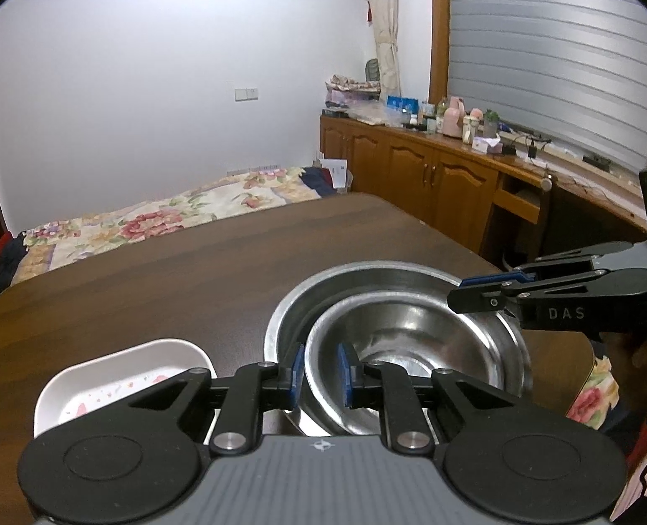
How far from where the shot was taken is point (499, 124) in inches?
54.43

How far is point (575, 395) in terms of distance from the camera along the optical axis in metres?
0.187

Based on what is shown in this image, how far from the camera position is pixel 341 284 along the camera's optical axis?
8.70 inches

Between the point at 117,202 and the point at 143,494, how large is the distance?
2.270 metres

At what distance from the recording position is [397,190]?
1733mm

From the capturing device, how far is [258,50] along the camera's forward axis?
5.791 ft

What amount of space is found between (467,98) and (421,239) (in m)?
1.712

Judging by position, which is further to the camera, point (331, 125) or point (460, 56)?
point (331, 125)

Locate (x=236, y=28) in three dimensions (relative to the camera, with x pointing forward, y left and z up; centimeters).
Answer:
(160.4, 58.4, 160.5)

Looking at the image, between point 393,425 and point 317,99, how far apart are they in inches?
97.08

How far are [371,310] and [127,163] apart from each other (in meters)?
2.119

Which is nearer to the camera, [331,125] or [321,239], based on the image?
[321,239]

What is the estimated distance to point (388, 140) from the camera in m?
1.682

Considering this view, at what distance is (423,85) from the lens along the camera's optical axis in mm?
1777

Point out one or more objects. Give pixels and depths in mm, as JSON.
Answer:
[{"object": "large steel bowl", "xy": [321, 293], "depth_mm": 215}, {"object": "dark wooden desk", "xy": [175, 280], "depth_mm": 320}]

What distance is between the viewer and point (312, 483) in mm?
46

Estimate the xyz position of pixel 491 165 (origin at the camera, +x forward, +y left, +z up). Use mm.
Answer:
(1147, -717, 425)

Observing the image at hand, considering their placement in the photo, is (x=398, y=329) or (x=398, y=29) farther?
(x=398, y=29)
